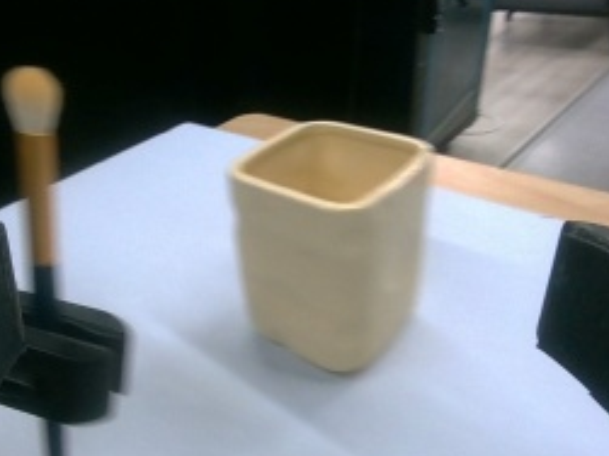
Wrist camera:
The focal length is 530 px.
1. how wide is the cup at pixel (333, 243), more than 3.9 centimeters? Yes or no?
Yes
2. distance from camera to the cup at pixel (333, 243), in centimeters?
23.5 centimeters
